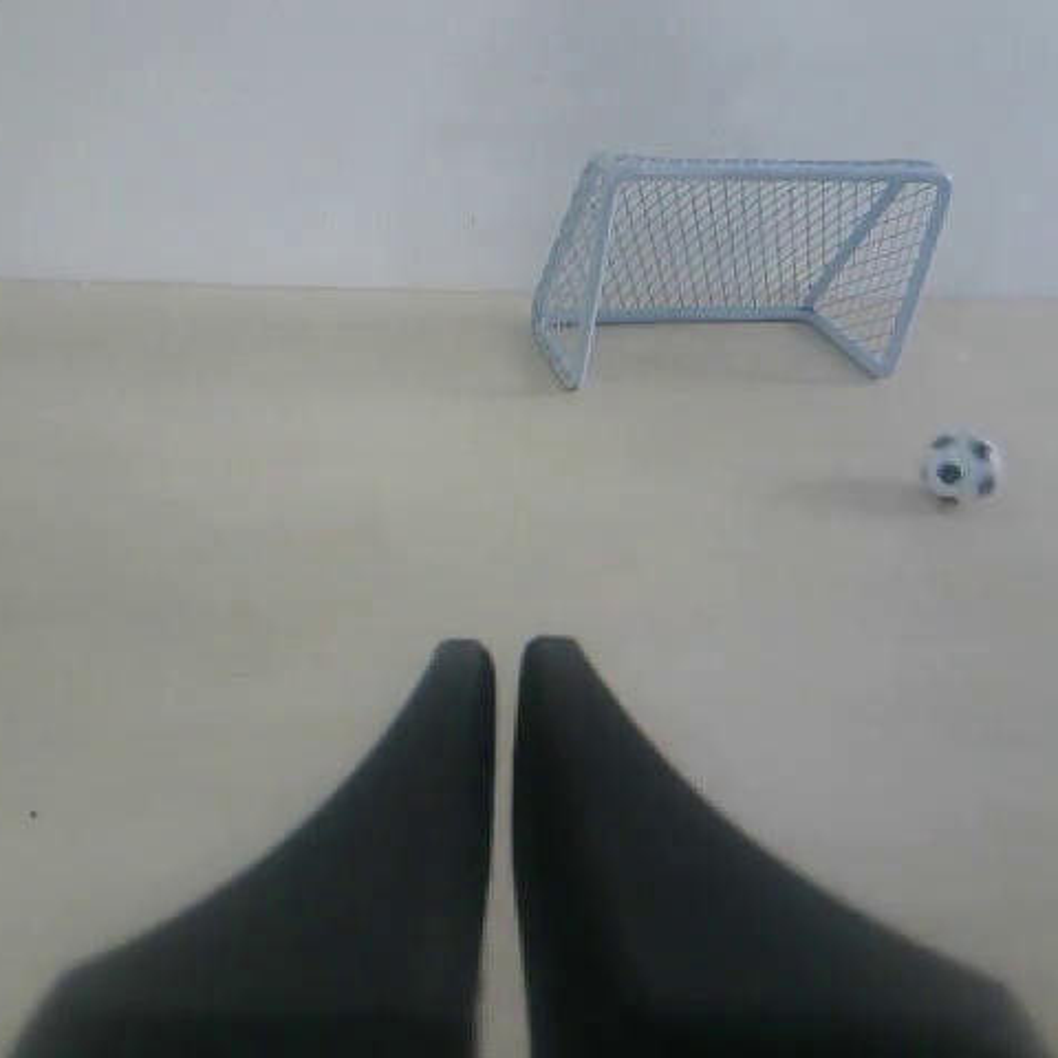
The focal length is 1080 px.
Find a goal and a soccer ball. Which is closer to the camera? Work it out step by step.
Goal: at (668, 241), depth ~ 68.3 cm
Soccer ball: at (962, 472), depth ~ 51.3 cm
Compare the depths: 51.3 < 68.3
Closer: soccer ball
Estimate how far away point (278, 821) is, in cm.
34.2
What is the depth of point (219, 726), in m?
0.374
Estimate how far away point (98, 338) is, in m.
0.615
